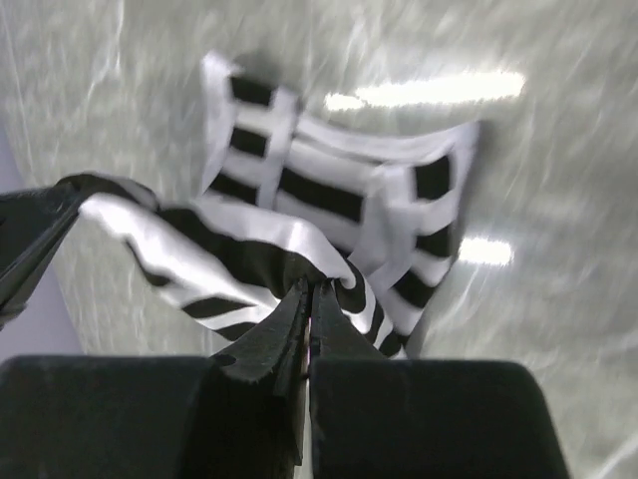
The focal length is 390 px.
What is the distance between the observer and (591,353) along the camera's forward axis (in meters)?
0.18

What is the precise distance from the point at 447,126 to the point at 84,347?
673 mm

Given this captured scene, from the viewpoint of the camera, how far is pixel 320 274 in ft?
0.47

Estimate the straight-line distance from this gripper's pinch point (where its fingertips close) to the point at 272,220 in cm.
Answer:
3.7

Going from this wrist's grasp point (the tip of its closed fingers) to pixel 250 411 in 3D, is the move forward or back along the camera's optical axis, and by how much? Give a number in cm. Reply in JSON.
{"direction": "back", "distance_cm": 10.0}

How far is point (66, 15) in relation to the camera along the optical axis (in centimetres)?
35.0

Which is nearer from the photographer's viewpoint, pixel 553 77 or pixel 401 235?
pixel 553 77

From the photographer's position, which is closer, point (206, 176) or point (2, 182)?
point (206, 176)

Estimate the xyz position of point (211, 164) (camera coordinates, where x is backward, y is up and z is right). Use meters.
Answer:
(-0.282, 0.053, -0.083)

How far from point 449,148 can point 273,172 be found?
11.3 cm

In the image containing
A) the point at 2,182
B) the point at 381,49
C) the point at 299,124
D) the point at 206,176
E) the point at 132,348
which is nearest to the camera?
the point at 381,49

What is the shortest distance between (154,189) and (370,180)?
9.08 inches

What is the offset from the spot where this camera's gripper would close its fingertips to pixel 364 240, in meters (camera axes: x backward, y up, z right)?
(-0.077, 0.017, 0.027)

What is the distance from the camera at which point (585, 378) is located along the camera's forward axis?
0.624 feet

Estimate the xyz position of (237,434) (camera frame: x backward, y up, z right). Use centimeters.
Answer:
(-4.5, -2.3, -1.0)

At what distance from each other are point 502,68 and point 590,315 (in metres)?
0.12

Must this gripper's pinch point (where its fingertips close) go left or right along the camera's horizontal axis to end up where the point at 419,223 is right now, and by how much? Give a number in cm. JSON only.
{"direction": "right", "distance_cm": 5.4}

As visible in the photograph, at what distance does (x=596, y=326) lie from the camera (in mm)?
180

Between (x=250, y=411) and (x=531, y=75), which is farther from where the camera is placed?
(x=531, y=75)

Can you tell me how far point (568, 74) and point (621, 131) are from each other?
0.03 metres

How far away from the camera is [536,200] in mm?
177

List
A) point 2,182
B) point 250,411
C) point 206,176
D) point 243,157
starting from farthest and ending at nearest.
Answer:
point 2,182, point 206,176, point 243,157, point 250,411

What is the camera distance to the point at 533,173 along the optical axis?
17.5 centimetres

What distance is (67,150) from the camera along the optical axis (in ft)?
1.43

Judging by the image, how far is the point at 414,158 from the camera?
20.0cm

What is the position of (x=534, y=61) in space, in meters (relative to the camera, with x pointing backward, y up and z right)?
(-0.161, 0.073, 0.086)
